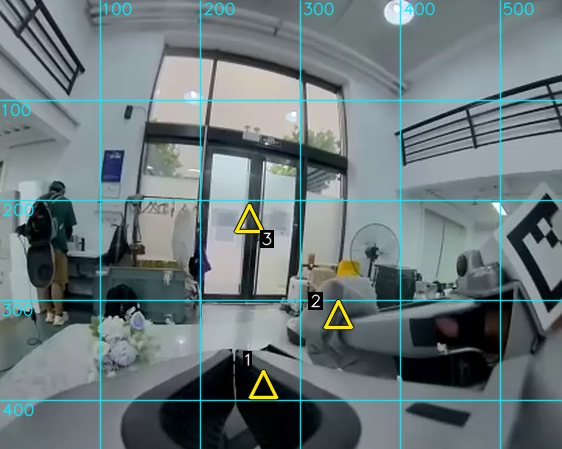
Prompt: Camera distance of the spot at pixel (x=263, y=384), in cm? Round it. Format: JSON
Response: {"estimate_cm": 7}

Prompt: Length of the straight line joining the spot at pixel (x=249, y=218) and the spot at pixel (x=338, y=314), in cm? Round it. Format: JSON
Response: {"estimate_cm": 288}

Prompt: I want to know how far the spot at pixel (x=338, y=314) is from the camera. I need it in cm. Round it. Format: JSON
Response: {"estimate_cm": 16}

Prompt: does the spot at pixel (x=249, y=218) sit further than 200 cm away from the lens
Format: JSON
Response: {"estimate": true}

